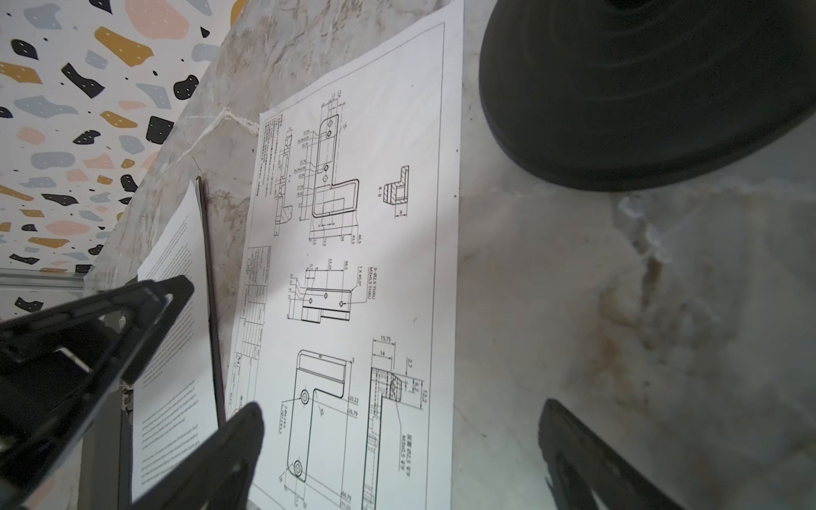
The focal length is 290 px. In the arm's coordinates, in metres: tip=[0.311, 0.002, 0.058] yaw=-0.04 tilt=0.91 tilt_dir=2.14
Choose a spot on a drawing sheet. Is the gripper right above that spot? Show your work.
Drawing sheet: pixel (341, 360)
Spot straight below the gripper: (455, 391)
Error right in the picture ~ -0.073 m
Error up in the picture ~ 0.008 m
Picture right, in the arm's axes = (cos(yaw), sin(yaw)) = (cos(-0.04), sin(-0.04)) = (0.999, -0.040)
Picture up, in the arm's axes = (-sin(yaw), cos(yaw)) = (0.040, 0.999)
Move = error right * picture right + error up * picture up = -0.073 * (0.999, -0.040) + 0.008 * (0.040, 0.999) = (-0.073, 0.011) m
Goal = tip + move = (0.311, 0.002) + (-0.073, 0.011) = (0.238, 0.013) m
Distance to move = sqrt((-0.073)**2 + 0.011**2) = 0.074 m
Lined up (within 0.02 m)? 0.074 >= 0.02, so no
